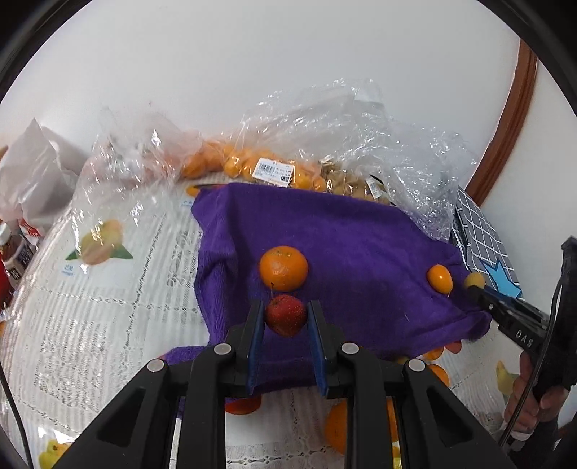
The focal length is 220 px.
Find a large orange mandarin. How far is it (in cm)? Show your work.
Pixel: (283, 267)
Edge pixels: (259, 268), (308, 268)
Apparent size = 308 − 259 = 49 px
True size ≈ 4.1 cm
Distance from the camera = focal length × true size ÷ apparent size = 220 × 4.1 ÷ 49 = 18.4 cm
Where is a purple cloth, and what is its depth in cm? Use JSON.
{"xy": [369, 258], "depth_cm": 25.9}
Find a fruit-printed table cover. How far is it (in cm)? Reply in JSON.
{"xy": [109, 341], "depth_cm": 12.0}
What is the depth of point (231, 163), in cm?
32.2
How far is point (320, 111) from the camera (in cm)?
33.6
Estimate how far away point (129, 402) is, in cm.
4.5
